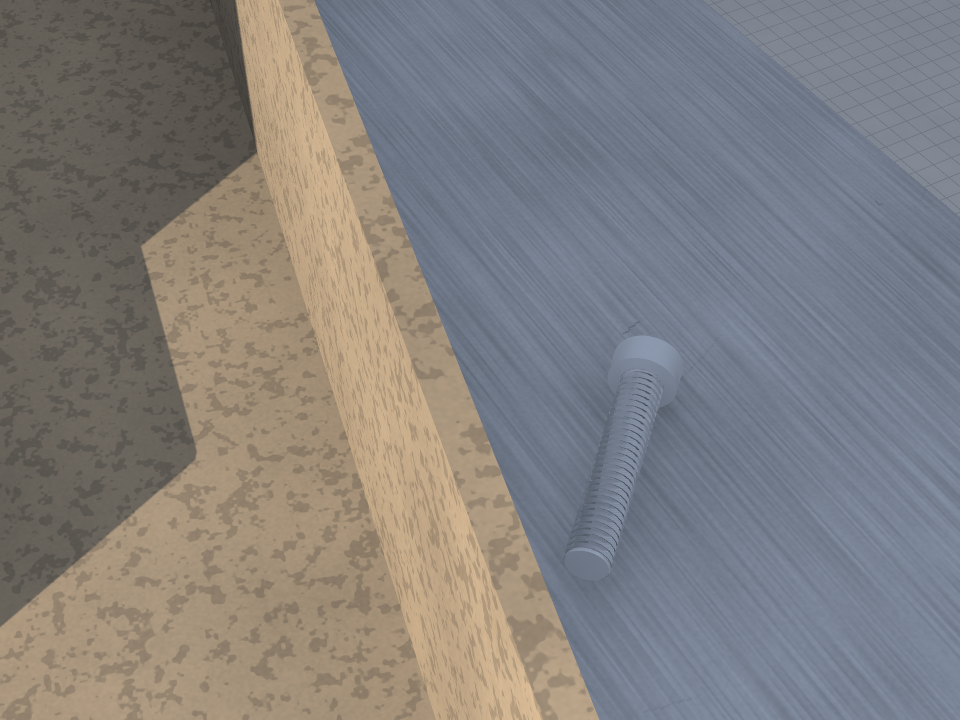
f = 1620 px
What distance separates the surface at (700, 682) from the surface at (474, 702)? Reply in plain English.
That's roughly 6.0 cm.
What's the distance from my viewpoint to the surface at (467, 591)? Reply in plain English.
It's 18.5 cm away.
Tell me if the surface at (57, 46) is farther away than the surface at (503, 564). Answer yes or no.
yes
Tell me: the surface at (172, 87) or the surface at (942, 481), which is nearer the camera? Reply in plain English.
The surface at (942, 481).
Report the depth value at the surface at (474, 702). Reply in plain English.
19.8 cm or so.
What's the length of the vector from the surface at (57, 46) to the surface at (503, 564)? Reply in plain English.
Looks like 23.3 cm.
